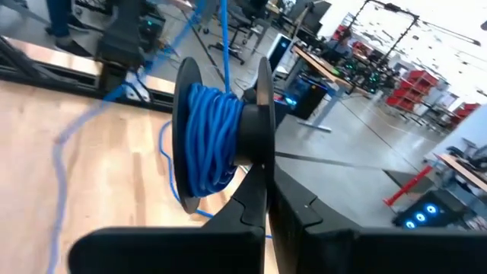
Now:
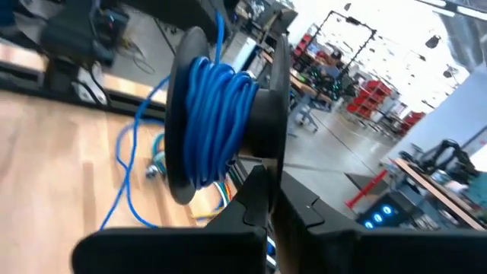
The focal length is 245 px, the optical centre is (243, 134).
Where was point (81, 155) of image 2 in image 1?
[131, 147]
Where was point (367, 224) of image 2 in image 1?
[408, 223]
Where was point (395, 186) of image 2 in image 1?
[441, 184]
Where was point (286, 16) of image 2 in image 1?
[318, 8]
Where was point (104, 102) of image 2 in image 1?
[148, 100]
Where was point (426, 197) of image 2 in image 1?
[479, 196]
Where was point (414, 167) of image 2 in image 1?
[464, 163]
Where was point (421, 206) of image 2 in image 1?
[472, 206]
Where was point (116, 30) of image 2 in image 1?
[154, 34]
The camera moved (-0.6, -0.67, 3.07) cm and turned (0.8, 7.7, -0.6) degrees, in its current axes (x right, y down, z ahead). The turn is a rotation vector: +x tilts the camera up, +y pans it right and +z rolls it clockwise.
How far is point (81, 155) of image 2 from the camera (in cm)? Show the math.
Same point in image 1: (131, 147)
Lens distortion: small
Corrected for the turn = (131, 147) rotated by (-0.8, -7.7, 0.6) degrees = (88, 150)
Parallax in x = 88 − 81 = 7 px, too small to triangulate
Depth ≈ 41.4 cm
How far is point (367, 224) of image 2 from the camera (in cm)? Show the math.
Same point in image 1: (408, 223)
Lens distortion: small
Corrected for the turn = (408, 223) rotated by (-0.8, -7.7, 0.6) degrees = (364, 221)
Parallax in x = 364 − 367 = -3 px, too small to triangulate
Depth ≈ 233.0 cm
